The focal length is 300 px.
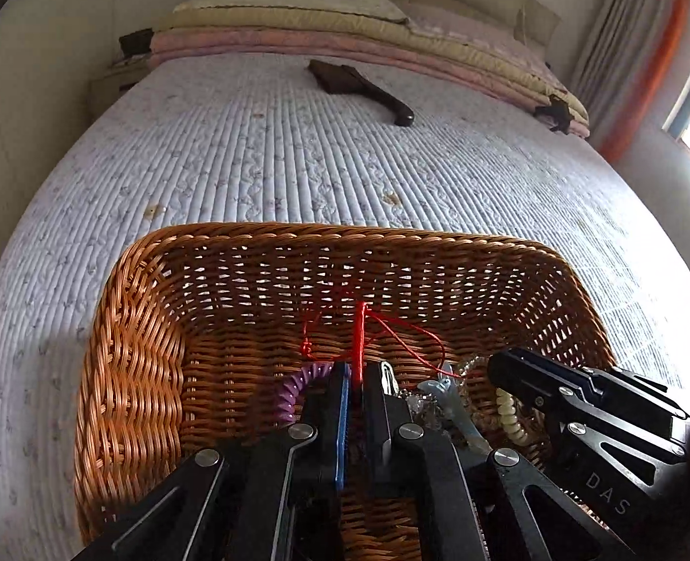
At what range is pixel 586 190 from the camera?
1.668 feet

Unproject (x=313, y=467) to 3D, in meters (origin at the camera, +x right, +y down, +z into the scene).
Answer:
(-0.009, 0.049, 0.068)

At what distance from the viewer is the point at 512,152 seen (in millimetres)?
486

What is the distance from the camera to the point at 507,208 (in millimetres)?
335

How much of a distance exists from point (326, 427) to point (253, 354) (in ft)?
0.31

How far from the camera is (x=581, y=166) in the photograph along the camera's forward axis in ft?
2.10

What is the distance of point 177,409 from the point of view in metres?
0.13

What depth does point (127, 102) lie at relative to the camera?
0.38 meters

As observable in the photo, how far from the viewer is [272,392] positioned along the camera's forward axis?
14.8 centimetres

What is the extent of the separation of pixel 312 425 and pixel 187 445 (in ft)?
0.31

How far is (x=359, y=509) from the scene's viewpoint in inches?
4.68

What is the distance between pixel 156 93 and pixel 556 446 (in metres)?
0.67

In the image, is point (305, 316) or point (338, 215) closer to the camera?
point (305, 316)

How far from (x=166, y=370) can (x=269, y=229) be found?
0.09m

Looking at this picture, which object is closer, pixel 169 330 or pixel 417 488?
pixel 417 488

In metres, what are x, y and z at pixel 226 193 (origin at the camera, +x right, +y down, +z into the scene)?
(-0.107, -0.078, 0.252)

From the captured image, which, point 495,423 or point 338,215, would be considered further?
point 338,215

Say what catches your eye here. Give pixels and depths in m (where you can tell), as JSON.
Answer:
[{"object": "purple coil band", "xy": [293, 392]}, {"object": "dark wooden brush", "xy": [364, 87], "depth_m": 0.482}, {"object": "woven wicker basket", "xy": [132, 348], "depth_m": 0.114}, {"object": "red braided cord", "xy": [358, 339]}, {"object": "pale blue clip", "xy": [453, 402], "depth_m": 0.142}]
